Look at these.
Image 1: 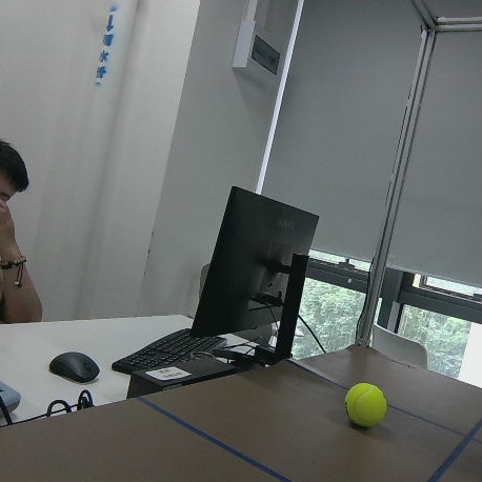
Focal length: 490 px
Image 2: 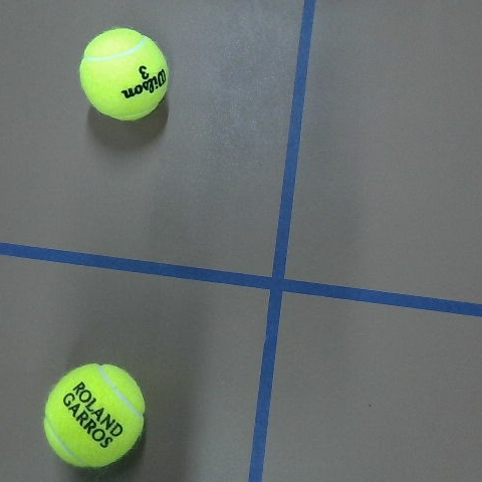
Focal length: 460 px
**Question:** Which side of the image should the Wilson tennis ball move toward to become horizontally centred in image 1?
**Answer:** left

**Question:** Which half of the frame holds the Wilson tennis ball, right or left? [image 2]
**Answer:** left

